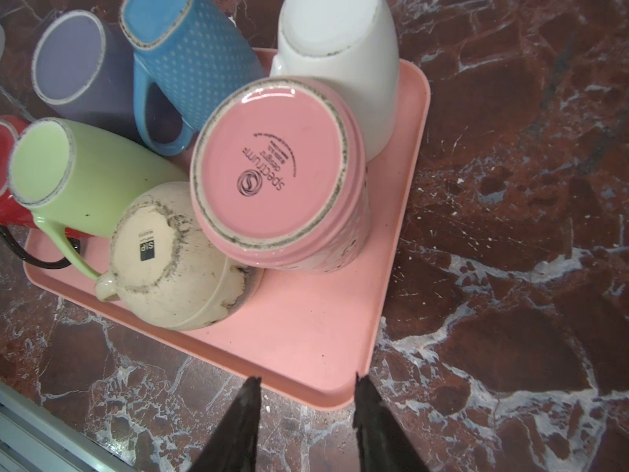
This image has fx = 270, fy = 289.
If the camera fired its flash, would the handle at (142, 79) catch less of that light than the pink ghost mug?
Yes
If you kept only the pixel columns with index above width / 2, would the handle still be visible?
No
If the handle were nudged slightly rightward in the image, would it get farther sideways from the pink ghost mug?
No
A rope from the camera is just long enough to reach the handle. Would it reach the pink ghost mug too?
Yes
